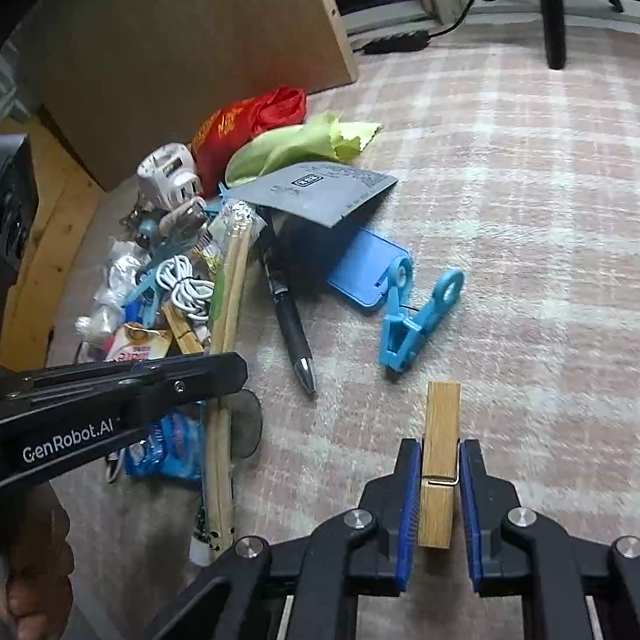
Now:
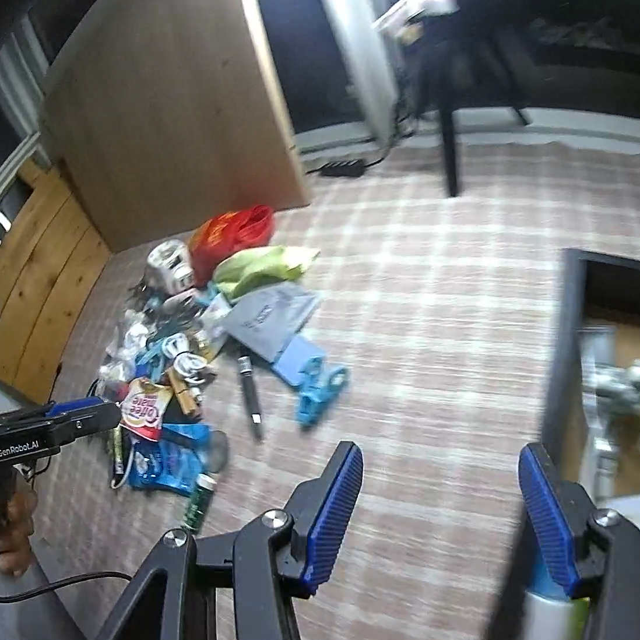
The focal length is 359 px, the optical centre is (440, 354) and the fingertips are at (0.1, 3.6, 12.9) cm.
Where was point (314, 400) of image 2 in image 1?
[410, 327]
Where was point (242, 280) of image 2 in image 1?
[269, 164]
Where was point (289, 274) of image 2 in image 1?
[342, 151]
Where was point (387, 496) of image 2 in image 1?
[551, 482]
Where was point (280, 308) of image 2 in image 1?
[334, 177]
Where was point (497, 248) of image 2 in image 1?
[636, 128]
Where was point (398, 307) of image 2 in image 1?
[524, 188]
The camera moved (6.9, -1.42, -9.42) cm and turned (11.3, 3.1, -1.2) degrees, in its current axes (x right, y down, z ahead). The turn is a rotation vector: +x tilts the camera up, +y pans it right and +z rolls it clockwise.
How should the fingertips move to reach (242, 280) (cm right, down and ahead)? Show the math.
In image 1: (269, 164)
Lens distortion: too large to triangulate
Depth ≈ 29.1 cm
Right of the camera ≈ -18.3 cm
Down from the camera ≈ -6.9 cm
Offset = (right, down, depth) − fingertips = (-18.3, -6.9, 29.1) − (0.1, 3.6, 12.9) = (-18.4, -10.5, 16.2) cm
If I closed now, would that point be between the fingertips? no
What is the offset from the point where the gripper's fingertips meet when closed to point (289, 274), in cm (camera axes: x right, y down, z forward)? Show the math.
In image 1: (342, 151)
Lens distortion: too large to triangulate
Depth ≈ 30.5 cm
Right of the camera ≈ -13.9 cm
Down from the camera ≈ -7.4 cm
Offset = (right, down, depth) − fingertips = (-13.9, -7.4, 30.5) − (0.1, 3.6, 12.9) = (-14.0, -11.0, 17.6) cm
If I closed now, would that point be between the fingertips? no
